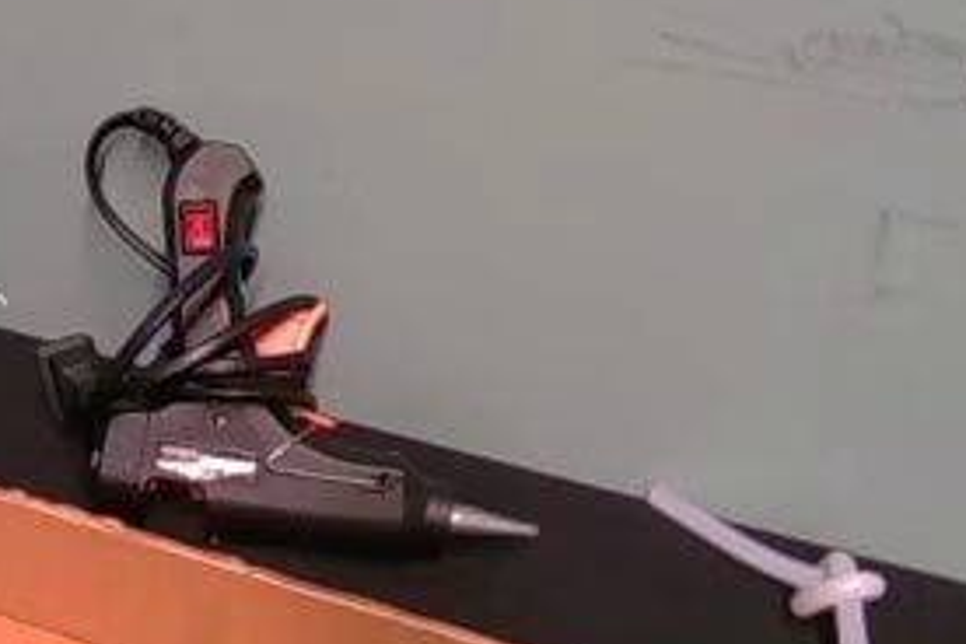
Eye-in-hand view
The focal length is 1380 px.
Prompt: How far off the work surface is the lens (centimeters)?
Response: 27.0

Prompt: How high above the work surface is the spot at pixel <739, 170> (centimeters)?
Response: 11.4

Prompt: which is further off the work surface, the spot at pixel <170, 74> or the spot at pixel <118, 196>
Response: spot at pixel <170, 74>

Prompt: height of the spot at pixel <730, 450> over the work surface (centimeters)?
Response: 2.7

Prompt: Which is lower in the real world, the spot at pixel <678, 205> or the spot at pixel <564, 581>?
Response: spot at pixel <564, 581>

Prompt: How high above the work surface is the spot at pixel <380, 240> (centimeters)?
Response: 6.8

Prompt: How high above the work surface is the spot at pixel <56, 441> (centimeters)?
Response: 0.0

